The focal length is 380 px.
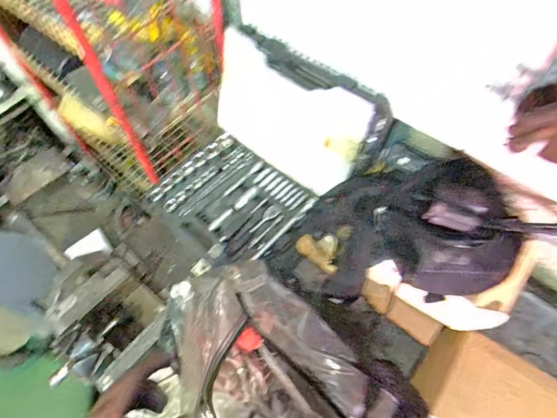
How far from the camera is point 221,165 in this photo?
3.077 feet

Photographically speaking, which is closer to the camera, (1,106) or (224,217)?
(224,217)

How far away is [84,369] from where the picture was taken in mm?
617

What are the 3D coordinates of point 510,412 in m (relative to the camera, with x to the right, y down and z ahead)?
(0.366, 0.322, 0.625)

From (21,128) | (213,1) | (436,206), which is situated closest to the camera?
(436,206)

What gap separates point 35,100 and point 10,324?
0.924 meters

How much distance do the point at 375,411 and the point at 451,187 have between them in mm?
404

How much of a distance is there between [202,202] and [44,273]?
1.109m

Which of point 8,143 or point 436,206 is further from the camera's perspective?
point 8,143

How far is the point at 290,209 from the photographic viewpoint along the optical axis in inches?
33.92

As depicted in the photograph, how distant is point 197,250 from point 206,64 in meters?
0.459

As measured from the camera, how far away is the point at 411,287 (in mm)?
666

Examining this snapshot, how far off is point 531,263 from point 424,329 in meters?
0.220

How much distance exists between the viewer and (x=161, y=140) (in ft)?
3.001

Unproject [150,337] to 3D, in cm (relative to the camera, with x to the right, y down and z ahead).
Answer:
(-22.4, 22.3, 64.8)

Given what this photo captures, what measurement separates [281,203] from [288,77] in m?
0.276

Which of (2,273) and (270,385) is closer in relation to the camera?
(270,385)

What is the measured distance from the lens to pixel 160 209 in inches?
34.05

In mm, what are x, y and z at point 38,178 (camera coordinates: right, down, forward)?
(-949, -121, 1434)

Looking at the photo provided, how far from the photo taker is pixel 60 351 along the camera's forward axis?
61.9 cm

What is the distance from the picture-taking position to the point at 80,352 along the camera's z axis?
0.625 metres

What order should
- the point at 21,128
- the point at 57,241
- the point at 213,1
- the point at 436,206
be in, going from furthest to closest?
the point at 57,241 → the point at 21,128 → the point at 213,1 → the point at 436,206

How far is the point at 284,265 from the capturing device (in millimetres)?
816
